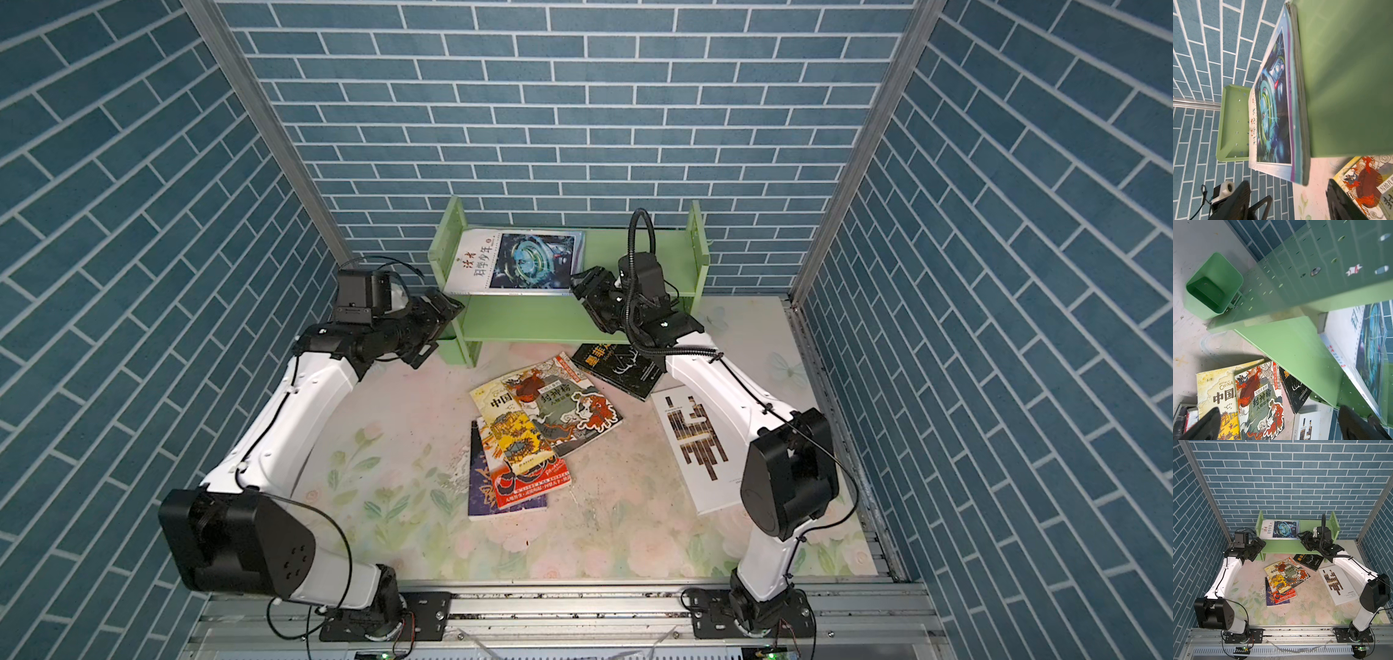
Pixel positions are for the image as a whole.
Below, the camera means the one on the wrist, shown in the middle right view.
Operator: Find the depth of the spot at pixel (1380, 322). Measure in inches.
Robot: 10.4
Operator: Can you tell if the small green cup at pixel (1212, 286) is more than 6 in away from the camera?
Robot: yes
Operator: What's the as-the-crow-flies distance from the small green cup at pixel (1212, 286) to the spot at pixel (1320, 398) (inches)?
Robot: 21.7
Operator: Is the spot at pixel (1344, 284) nearer to the camera than the spot at pixel (1287, 361), or the other way round?
Robot: spot at pixel (1344, 284)
Operator: the spot at pixel (1281, 315) further from lens than the spot at pixel (1361, 357)
Robot: no
Operator: Find the depth of the spot at pixel (1332, 351). Measure in inches.
Robot: 3.9
Operator: Given 30 in, is the spot at pixel (1320, 398) nearer the camera than that?
Robot: yes
Operator: Can you measure the spot at pixel (1332, 351) to the spot at pixel (1361, 357) (inches)?
Robot: 3.5
